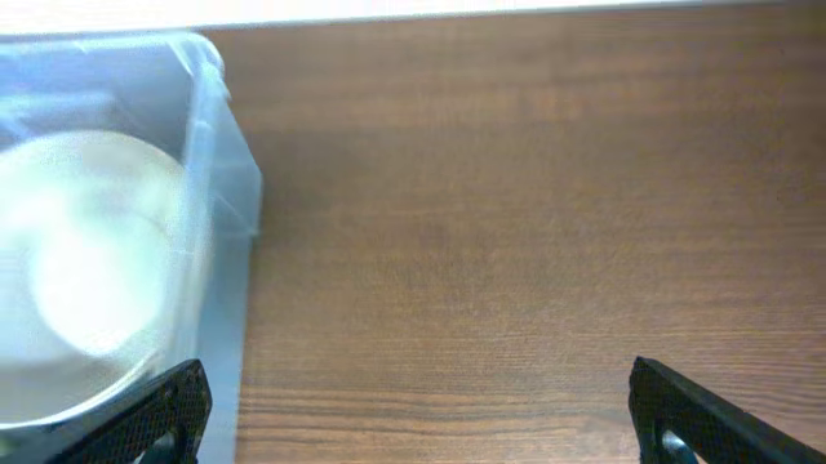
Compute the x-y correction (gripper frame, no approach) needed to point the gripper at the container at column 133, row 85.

Left 19.9 centimeters and up 4.2 centimeters

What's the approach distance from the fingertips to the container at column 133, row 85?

About 24.0 centimeters

